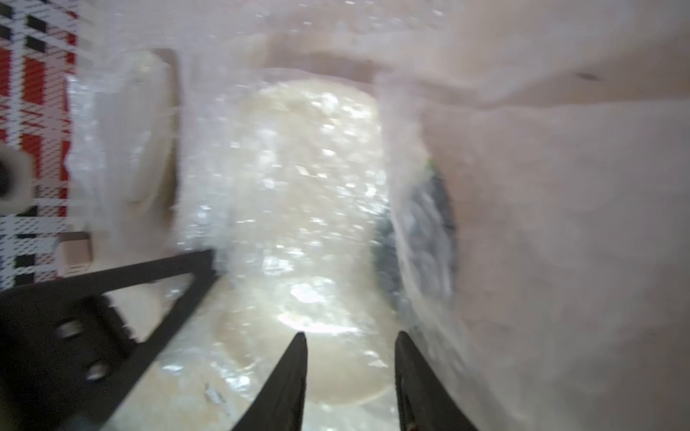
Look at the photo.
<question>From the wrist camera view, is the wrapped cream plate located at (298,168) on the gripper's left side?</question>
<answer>yes</answer>
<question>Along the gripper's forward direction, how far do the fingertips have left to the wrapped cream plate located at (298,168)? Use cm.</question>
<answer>5.1cm</answer>
